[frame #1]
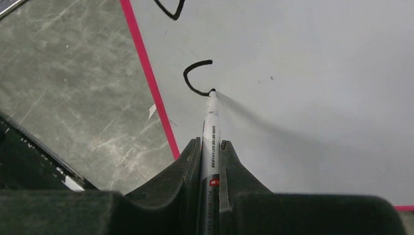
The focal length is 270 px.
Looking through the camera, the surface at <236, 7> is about 0.158 m away.
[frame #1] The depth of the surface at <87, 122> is 0.341 m.
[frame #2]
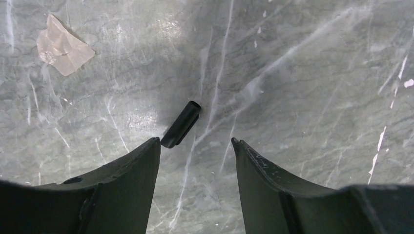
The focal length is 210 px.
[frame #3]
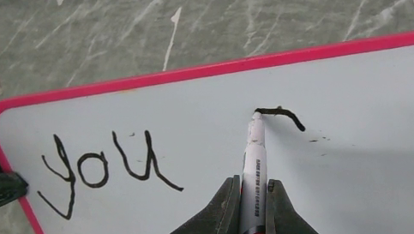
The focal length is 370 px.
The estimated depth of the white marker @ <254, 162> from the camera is 0.148 m.
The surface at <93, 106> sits 0.229 m from the camera.
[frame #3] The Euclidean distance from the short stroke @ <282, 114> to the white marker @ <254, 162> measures 0.058 m.
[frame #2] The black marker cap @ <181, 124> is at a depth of 0.162 m.
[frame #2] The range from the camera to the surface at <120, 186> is 0.081 m.
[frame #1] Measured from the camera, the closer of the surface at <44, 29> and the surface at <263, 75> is the surface at <263, 75>.
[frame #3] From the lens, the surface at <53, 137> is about 0.242 m away.
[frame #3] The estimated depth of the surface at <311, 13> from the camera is 0.386 m.
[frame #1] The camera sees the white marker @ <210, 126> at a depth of 0.150 m.
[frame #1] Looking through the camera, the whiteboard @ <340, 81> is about 0.166 m away.
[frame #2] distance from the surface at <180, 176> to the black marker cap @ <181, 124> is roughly 0.056 m
